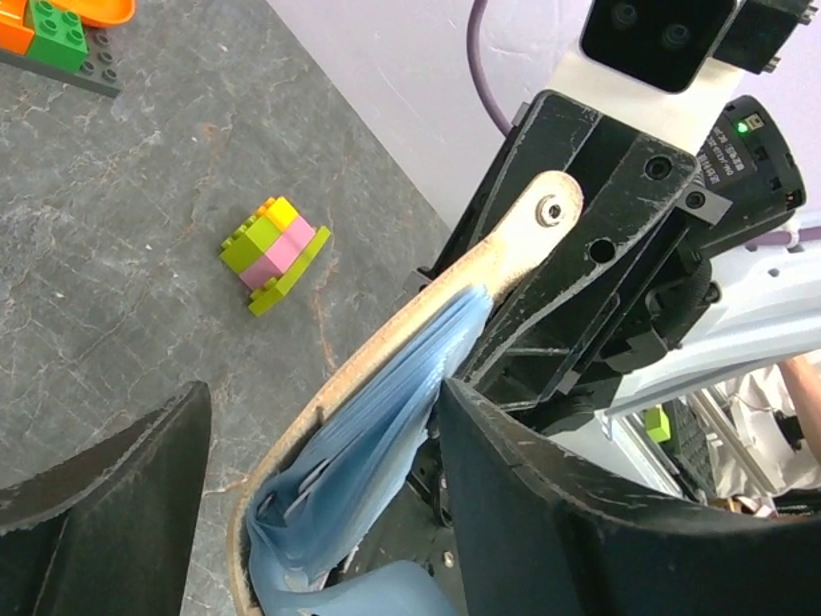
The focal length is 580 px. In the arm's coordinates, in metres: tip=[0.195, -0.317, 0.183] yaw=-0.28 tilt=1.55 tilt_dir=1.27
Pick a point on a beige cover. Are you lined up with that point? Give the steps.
Beige cover: at (519, 246)
Spot straight below the gripper: (322, 393)
Error right in the image ≈ 0.044 m
Error up in the image ≈ 0.051 m
Image right, in the arm's axes = (cos(yaw), sin(yaw)) = (cos(-0.28), sin(-0.28)) = (0.961, -0.276)
Image up, in the arm's axes = (-sin(yaw), cos(yaw)) = (0.276, 0.961)
Move = error right * image right + error up * image up = 0.044 * (0.961, -0.276) + 0.051 * (0.276, 0.961) = (0.056, 0.037) m
Target = tip + move = (0.195, -0.317) + (0.056, 0.037) = (0.251, -0.280) m
Length of the move = sqrt(0.056^2 + 0.037^2) = 0.067 m
Lined up (within 0.02 m)? 0.067 >= 0.02, so no
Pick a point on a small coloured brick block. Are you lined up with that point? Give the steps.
Small coloured brick block: at (256, 234)
Spot straight below the gripper: (322, 393)
Error right in the image ≈ 0.058 m, after correcting for the viewing angle (in raw pixels, the point is left of the landing spot)
Error up in the image ≈ 0.212 m
Image right, in the arm's axes = (cos(yaw), sin(yaw)) = (cos(-0.28), sin(-0.28)) = (0.961, -0.276)
Image up, in the arm's axes = (-sin(yaw), cos(yaw)) = (0.276, 0.961)
Move = error right * image right + error up * image up = 0.058 * (0.961, -0.276) + 0.212 * (0.276, 0.961) = (0.114, 0.188) m
Target = tip + move = (0.195, -0.317) + (0.114, 0.188) = (0.309, -0.129) m
Length of the move = sqrt(0.114^2 + 0.188^2) = 0.220 m
Lined up (within 0.02 m)? 0.220 >= 0.02, so no
